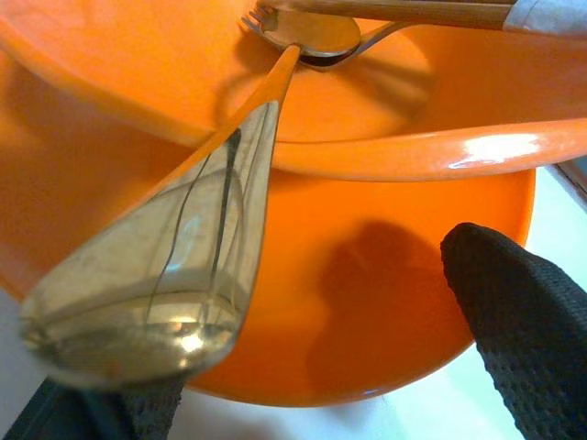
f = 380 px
Q: Could you check if pixel [68, 289] is closer to the camera than 80 millimetres?
A: yes
Q: Could you check if pixel [334, 424] is closer to the camera than 300 millimetres?
A: yes
Q: Could you check if pixel [30, 225] is closer to the camera than 40 millimetres?
A: no
Q: Could you check if pixel [280, 315] is closer to the camera than 200 millimetres?
A: yes
Q: Could you check if pixel [191, 287] is closer to the camera than 100 millimetres?
A: yes
Q: Could you check if pixel [311, 286] is closer to the camera than 200 millimetres?
A: yes
Q: Along the viewing direction, how far away is pixel [477, 309]? Give it in millimetres.
A: 82 millimetres
